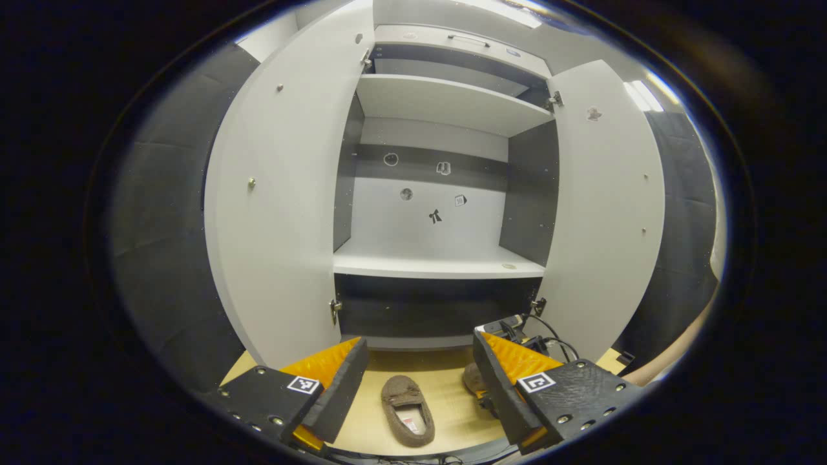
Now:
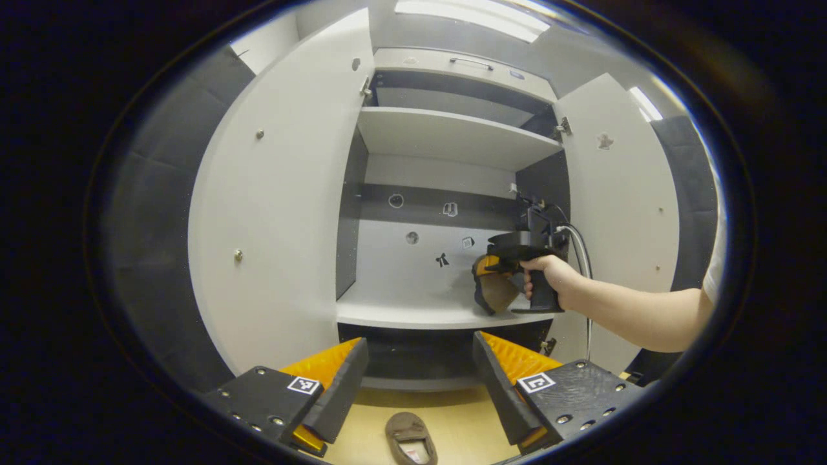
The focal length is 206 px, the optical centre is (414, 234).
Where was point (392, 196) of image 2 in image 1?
[387, 154]
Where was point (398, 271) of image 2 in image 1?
[392, 228]
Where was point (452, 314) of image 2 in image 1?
[444, 266]
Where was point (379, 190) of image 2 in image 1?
[375, 149]
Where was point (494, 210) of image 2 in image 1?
[486, 171]
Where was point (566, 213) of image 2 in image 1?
[556, 176]
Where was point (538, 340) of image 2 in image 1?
[528, 299]
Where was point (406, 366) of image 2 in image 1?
[399, 321]
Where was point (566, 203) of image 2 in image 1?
[556, 167]
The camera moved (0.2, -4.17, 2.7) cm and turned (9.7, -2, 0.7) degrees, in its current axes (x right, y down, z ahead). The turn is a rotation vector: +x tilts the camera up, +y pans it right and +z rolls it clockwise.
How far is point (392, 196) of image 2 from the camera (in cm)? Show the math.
Match in image 1: (387, 154)
Lens distortion: too large to triangulate
Depth by eye ≈ 62.4 cm
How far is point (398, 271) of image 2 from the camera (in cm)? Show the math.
Match in image 1: (392, 228)
Lens distortion: small
With the camera's turn undone = (392, 228) rotated by (-9.7, 2, -0.7) degrees = (399, 263)
Shift in y = 263 − 271 = -8 px, too small to triangulate
Depth by eye ≈ 63.1 cm
